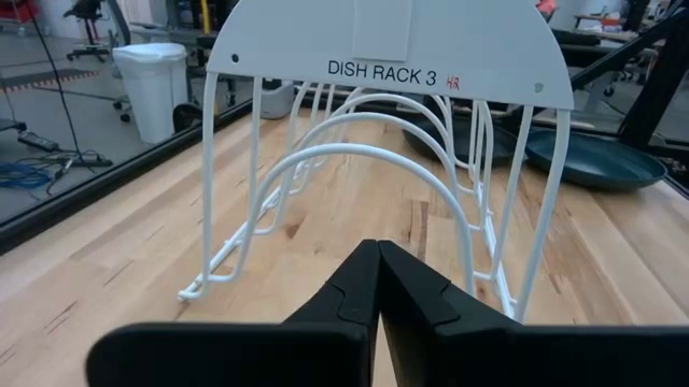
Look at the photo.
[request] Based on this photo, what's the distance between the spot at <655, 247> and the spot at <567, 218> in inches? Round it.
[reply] 3 in
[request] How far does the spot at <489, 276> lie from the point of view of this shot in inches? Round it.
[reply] 12 in
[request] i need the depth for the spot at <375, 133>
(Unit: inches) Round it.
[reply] 25 in
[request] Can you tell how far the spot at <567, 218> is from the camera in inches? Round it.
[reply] 17 in
